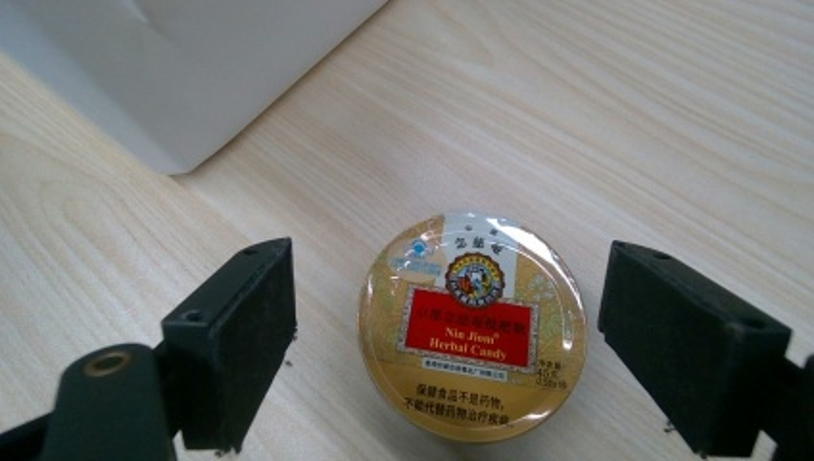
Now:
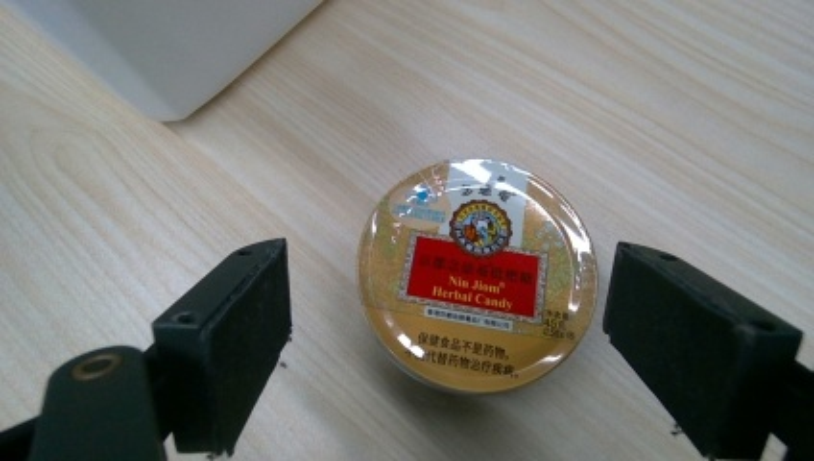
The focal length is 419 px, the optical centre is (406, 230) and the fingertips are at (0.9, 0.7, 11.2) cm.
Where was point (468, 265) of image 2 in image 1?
[463, 316]
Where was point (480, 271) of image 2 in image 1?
[475, 323]
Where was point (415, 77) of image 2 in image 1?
[410, 129]
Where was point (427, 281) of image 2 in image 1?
[424, 333]
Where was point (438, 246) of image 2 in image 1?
[434, 298]
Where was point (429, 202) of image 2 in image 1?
[425, 255]
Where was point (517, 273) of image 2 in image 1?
[510, 324]
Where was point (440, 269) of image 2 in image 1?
[437, 321]
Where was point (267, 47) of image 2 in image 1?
[270, 101]
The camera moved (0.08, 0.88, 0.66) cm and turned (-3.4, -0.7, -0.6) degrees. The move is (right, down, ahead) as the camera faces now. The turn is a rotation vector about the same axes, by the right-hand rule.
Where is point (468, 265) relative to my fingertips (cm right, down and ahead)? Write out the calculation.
Same point in image 1: (463, 316)
Lens distortion: small
Without the rotation = (463, 316) rotated by (3.4, 0.7, 0.6) degrees = (467, 291)
Shift in y = 291 − 265 = 26 px
Pixels from centre = 291 − 230 = 61 px
Depth = (focal length × move down − pixels from centre × move ahead) / shift = (419 × 0.88 − 61 × 0.66) / 26 = (368.72 − 40.26) / 26 = 328.46 / 26 = 12.6 cm
Right of the camera = (x − centre x) × depth / focal length = (468 − 406) × 12.6 / 419 = 1.9 cm
Down from the camera = (y − centre y) × depth / focal length = (265 − 230) × 12.6 / 419 = 1.1 cm
Offset = (right, down, depth) − fingertips = (1.9, 1.1, 12.6) − (0.9, 0.7, 11.2) = (1.0, 0.4, 1.4) cm
Would the fingertips close on that exact spot? maybe
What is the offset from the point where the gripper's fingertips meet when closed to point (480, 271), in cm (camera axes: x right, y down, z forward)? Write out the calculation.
Same point in image 1: (475, 323)
Lens distortion: small
Without the rotation = (475, 323) rotated by (3.4, 0.7, 0.6) degrees = (479, 298)
Shift in y = 298 − 271 = 27 px
Pixels from centre = 298 − 230 = 68 px
Depth = (focal length × move down − pixels from centre × move ahead) / shift = (419 × 0.88 − 68 × 0.66) / 27 = (368.72 − 44.88) / 27 = 323.84 / 27 = 12.0 cm
Right of the camera = (x − centre x) × depth / focal length = (480 − 406) × 12.0 / 419 = 2.1 cm
Down from the camera = (y − centre y) × depth / focal length = (271 − 230) × 12.0 / 419 = 1.2 cm
Offset = (right, down, depth) − fingertips = (2.1, 1.2, 12.0) − (0.9, 0.7, 11.2) = (1.2, 0.5, 0.8) cm
Would the fingertips close on that exact spot? maybe
